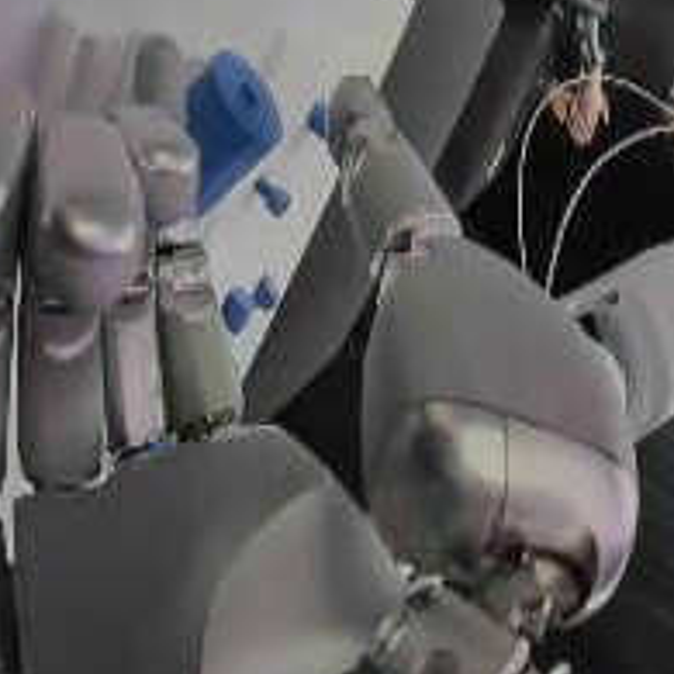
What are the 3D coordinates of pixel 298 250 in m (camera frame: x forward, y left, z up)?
(0.380, 0.031, 0.056)

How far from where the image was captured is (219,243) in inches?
9.87

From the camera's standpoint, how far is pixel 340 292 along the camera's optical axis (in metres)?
0.623

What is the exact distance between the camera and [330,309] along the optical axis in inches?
24.83

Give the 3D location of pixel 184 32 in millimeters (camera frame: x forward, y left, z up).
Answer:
(145, 54, 87)

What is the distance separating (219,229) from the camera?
0.242 meters

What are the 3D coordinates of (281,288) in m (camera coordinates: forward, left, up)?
(0.401, 0.047, 0.033)

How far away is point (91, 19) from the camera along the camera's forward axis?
111 mm

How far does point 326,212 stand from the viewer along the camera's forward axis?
1.284 ft

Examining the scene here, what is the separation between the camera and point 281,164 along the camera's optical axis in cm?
25.8

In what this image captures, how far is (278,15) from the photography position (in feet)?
0.600

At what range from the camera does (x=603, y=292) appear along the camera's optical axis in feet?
1.180
